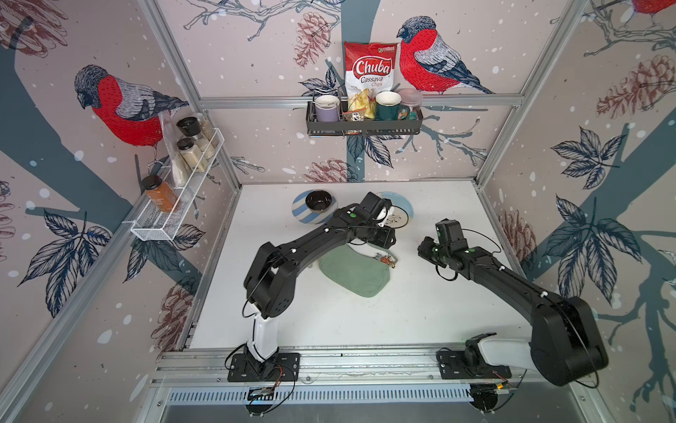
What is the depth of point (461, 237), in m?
0.689
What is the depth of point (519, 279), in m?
0.525
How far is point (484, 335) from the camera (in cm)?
66.4
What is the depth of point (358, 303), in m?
0.872
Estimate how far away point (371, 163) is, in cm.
122.6
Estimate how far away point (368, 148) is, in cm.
117.8
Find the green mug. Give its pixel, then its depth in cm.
(389, 105), 80.7 cm
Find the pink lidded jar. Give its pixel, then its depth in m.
(412, 99), 0.860 m
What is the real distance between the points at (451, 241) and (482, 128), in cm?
66.3
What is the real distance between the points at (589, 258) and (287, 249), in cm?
83.7
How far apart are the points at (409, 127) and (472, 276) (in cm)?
53.6
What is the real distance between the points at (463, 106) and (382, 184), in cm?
47.4
